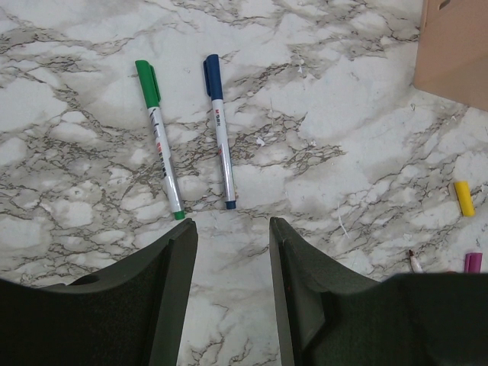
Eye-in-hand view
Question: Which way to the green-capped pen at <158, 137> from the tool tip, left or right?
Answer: Left

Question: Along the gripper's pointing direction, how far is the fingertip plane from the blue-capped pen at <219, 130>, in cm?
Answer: 13 centimeters

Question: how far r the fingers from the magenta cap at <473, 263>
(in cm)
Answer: 33 centimeters

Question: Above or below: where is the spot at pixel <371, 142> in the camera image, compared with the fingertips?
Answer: Above

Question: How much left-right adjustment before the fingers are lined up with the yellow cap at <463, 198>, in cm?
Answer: Right 25 centimeters

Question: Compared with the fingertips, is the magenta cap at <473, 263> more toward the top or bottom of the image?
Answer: Bottom

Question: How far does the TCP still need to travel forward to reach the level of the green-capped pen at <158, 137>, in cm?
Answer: 12 centimeters

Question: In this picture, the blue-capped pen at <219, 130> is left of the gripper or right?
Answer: Left

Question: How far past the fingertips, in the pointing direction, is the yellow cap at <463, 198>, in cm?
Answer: 12 centimeters

